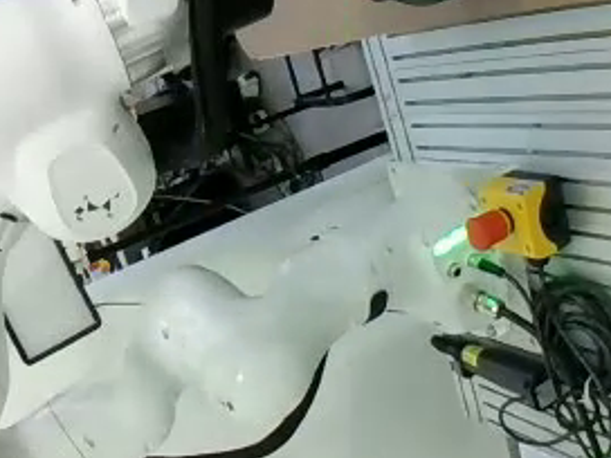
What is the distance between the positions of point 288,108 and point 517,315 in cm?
219.4

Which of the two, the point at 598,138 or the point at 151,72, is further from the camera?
the point at 598,138

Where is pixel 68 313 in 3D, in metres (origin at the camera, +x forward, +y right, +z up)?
(1.107, -0.332, -0.116)

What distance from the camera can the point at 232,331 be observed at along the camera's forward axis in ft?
2.674

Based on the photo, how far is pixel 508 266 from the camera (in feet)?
3.051

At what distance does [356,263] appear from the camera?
0.913 metres

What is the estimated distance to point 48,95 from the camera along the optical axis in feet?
1.490

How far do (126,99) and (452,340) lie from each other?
0.749 meters

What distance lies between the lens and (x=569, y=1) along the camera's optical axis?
550mm

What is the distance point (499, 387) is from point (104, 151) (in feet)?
2.518

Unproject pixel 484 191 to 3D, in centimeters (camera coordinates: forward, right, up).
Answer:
(87.5, 19.4, 4.1)

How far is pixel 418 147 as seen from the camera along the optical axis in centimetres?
105.0

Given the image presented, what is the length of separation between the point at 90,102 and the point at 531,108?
52.2 cm

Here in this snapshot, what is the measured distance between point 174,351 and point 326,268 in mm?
199

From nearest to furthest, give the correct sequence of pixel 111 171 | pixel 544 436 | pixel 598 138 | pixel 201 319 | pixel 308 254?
pixel 111 171
pixel 598 138
pixel 201 319
pixel 308 254
pixel 544 436

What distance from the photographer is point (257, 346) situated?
81.3cm

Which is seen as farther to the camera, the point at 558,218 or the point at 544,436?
the point at 544,436

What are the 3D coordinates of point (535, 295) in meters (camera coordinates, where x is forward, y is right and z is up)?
(0.913, 0.265, -0.076)

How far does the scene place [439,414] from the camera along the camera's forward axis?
218.4 centimetres

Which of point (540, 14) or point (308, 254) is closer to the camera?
point (540, 14)

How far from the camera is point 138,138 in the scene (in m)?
0.493

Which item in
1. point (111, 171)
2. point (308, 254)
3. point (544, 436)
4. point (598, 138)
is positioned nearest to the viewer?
point (111, 171)

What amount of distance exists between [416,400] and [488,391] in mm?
1065
